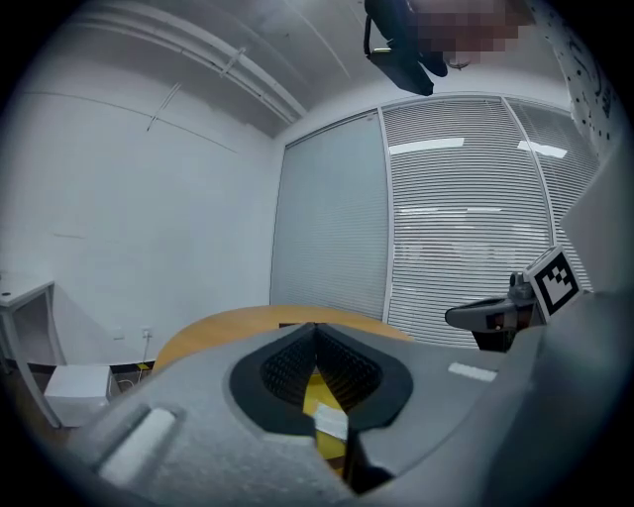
Question: What distance is the spot at [317, 293] from the camera at (mm)? Leave out the unit.
Answer: 1167

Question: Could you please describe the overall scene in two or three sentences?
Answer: This is a wide, fisheye view of a room with plain pale walls and large windows or glass panels covered by blinds. A gripper with dark, textured fingers fills the foreground, with something yellow visible between them, and a rounded wooden tabletop lies beyond. A white desk stands at the left, and a device with a black-and-white square marker is on the right.

Question: Which is nearer in depth, the spot at [371, 193] or the spot at [445, 241]?
Answer: spot at [445, 241]

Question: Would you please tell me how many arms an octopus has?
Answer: An octopus has eight arms.

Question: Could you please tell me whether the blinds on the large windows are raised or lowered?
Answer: They are lowered.

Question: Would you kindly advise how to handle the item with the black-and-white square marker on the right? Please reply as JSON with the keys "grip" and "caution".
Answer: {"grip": "Hold it gently by its solid body, away from the marker's face", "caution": "Avoid covering, scratching or bending the patterned marker"}

Question: Of the spot at [227, 214] and the point at [320, 390], which has the smaller depth?
Answer: point at [320, 390]

